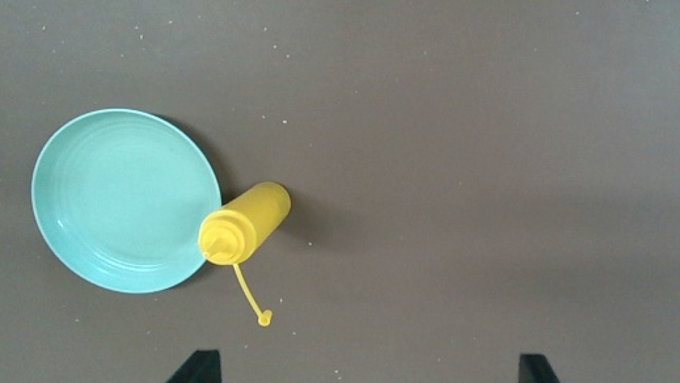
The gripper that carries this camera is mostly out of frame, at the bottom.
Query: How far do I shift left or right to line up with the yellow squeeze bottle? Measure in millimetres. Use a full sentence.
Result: Seen from the wrist camera, the yellow squeeze bottle is offset from the fingertips by 126 mm to the left.
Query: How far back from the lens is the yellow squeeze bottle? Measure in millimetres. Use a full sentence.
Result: The depth of the yellow squeeze bottle is 407 mm.
